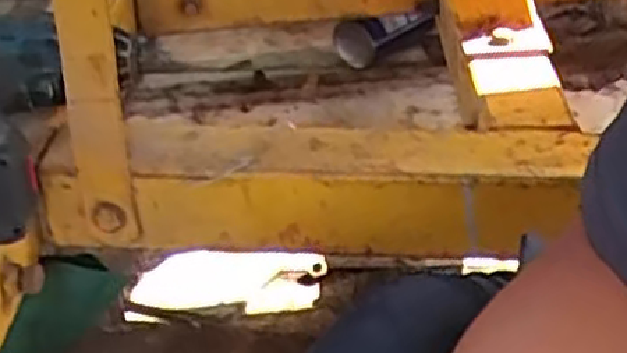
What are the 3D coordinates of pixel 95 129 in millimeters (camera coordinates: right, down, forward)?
(-154, -34, 675)

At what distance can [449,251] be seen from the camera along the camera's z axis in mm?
686

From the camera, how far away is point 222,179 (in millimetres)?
672

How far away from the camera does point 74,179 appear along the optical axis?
69.2 cm

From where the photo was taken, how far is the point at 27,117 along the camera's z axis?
71.5cm

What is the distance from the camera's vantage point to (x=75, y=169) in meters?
0.684

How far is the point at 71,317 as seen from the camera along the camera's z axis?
0.733 metres

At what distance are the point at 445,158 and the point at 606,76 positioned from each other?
0.519 m

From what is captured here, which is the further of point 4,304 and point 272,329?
point 272,329

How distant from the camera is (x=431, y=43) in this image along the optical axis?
1178mm

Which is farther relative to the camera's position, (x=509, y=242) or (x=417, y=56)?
(x=417, y=56)

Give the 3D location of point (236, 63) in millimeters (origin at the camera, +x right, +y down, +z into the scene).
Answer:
(-98, -144, 1196)

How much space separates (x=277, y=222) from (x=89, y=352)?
204mm

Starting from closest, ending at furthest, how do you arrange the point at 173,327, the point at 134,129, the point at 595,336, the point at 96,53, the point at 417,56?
the point at 595,336 → the point at 96,53 → the point at 134,129 → the point at 173,327 → the point at 417,56

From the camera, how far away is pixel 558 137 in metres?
0.688

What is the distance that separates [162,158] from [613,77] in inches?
25.08

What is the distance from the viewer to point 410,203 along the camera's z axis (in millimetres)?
666

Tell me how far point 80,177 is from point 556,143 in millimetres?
348

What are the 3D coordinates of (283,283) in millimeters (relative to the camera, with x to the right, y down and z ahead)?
(-25, 93, 826)

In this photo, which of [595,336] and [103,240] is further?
[103,240]

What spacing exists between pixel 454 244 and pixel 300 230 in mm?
112

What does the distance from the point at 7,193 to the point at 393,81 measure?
0.635m

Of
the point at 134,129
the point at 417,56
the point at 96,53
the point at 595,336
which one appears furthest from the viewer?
the point at 417,56
